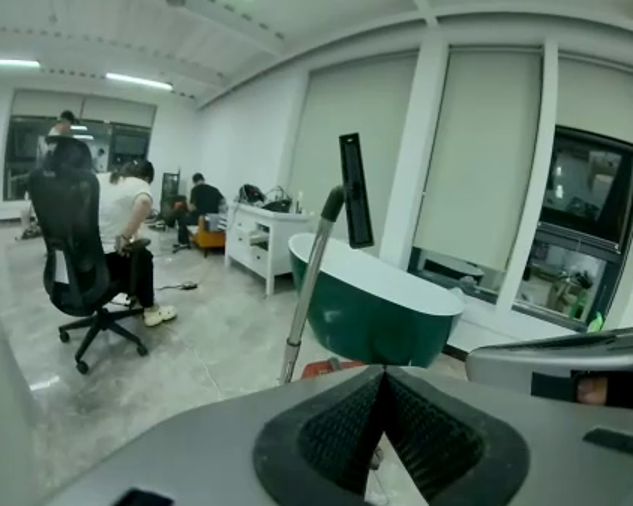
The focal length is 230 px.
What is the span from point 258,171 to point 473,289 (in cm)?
294.7

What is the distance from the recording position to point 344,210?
2268 millimetres

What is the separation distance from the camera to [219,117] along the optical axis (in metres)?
4.150

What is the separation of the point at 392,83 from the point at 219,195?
2655mm

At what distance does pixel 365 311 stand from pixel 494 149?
1496mm

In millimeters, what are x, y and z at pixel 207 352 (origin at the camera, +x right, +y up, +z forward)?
(-699, -602, 1361)

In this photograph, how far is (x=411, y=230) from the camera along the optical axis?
1.729 metres

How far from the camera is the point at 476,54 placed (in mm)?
1196

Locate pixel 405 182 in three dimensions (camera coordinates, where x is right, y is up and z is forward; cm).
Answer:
(67.8, 56.4, 163.1)

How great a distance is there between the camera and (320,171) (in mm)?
2488

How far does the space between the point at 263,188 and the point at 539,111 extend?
3036 millimetres

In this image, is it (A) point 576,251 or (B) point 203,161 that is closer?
(A) point 576,251

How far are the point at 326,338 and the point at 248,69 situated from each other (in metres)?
4.025

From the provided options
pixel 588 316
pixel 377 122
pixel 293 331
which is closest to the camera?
pixel 293 331

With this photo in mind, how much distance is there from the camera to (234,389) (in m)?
1.106

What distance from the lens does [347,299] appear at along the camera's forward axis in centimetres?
126.7

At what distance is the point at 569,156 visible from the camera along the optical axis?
879 mm

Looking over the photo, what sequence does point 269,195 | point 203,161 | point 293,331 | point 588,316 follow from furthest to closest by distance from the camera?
point 203,161 → point 269,195 → point 588,316 → point 293,331

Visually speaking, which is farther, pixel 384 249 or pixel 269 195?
pixel 269 195

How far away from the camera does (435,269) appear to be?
201.3cm

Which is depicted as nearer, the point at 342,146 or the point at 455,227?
the point at 342,146

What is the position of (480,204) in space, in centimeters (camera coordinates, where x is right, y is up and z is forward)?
(118.6, 36.9, 135.4)

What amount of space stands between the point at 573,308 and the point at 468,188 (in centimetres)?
125.9
